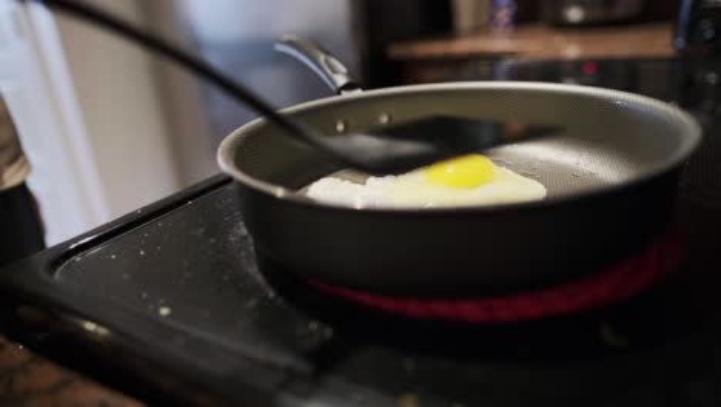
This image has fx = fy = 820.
Q: What would a ruler say the electric stove burner near column 535, row 301 is, lengthwise in millimetres? No need to be exact.
A: 199 mm
Q: Please estimate how far the electric stove burner near column 535, row 301 lies from the frying pan near column 467, row 242. Report lengths in millimetres. No need to be exact.
A: 58 mm
